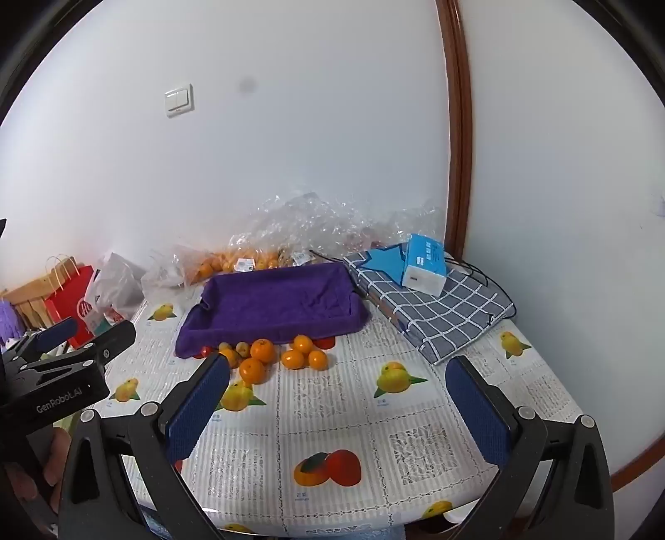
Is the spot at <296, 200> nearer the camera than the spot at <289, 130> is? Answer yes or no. no
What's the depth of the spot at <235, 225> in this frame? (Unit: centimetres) 69 centimetres
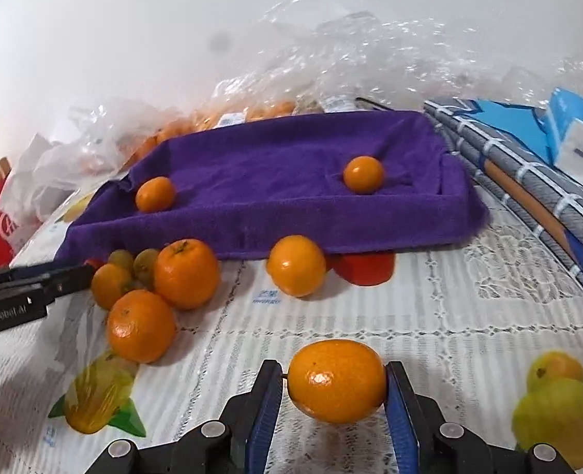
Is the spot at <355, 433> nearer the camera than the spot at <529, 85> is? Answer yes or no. yes
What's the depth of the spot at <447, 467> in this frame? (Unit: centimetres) 5 centimetres
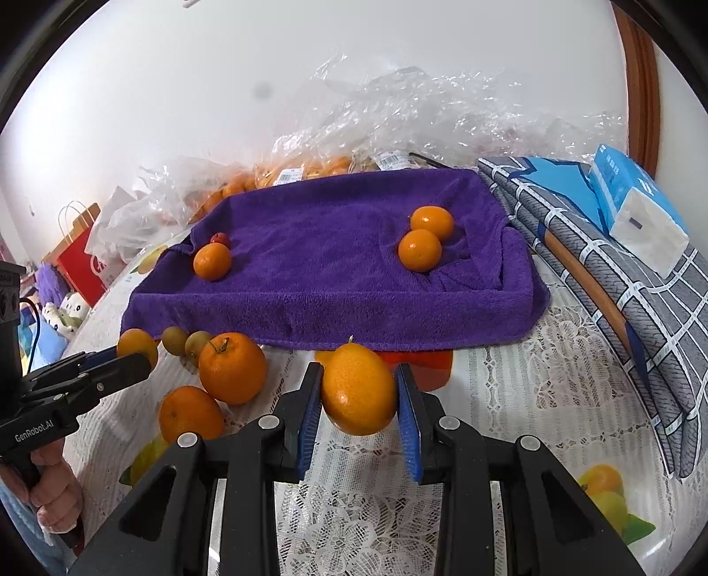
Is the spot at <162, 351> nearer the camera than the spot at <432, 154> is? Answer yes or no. yes
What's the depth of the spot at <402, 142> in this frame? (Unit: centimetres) 33 centimetres
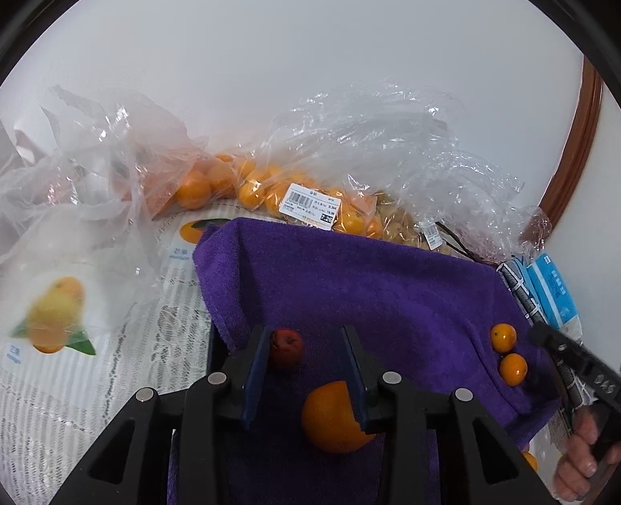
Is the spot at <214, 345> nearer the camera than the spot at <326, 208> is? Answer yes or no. yes
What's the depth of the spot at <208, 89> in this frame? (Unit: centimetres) 24 centimetres
